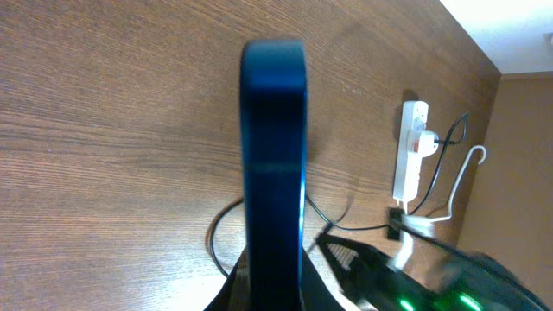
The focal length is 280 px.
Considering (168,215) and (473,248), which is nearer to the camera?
(168,215)

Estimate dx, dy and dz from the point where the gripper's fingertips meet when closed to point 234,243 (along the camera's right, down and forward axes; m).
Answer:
(-0.057, 0.084, 0.284)

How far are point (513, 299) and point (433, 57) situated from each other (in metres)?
0.514

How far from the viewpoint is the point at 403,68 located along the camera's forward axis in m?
0.543

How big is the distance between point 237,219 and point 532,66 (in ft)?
3.029

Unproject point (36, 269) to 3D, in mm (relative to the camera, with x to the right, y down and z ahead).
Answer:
(-222, 104, 256)

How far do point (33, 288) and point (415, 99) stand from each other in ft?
2.157

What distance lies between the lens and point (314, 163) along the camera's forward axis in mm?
442

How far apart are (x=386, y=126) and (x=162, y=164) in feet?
1.364

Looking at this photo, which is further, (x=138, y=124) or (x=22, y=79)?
(x=138, y=124)

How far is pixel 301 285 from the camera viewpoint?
0.069 m

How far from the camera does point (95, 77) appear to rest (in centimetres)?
25.8

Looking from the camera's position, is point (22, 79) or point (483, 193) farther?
point (483, 193)

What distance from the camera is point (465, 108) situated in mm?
738

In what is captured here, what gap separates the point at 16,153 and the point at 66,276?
0.126 meters

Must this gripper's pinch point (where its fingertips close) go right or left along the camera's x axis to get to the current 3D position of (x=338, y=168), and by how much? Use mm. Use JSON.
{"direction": "right", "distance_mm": 105}

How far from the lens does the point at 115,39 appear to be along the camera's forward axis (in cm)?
26.2

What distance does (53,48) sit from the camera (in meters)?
0.237

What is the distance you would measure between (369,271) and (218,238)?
0.629ft

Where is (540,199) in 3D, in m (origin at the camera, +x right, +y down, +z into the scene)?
(0.704, 0.117, 0.742)

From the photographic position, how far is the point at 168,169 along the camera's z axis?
312 millimetres

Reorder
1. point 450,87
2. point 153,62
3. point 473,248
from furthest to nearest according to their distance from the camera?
point 473,248, point 450,87, point 153,62

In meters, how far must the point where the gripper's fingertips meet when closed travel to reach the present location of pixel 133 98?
0.250

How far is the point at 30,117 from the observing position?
0.775 feet

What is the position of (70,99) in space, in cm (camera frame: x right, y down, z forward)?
(-18.6, -5.1, 25.0)

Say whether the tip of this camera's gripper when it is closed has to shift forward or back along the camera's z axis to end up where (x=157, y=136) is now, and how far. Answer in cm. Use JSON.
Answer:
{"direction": "forward", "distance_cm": 20.4}

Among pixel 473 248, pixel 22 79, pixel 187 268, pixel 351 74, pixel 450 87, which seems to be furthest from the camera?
pixel 473 248
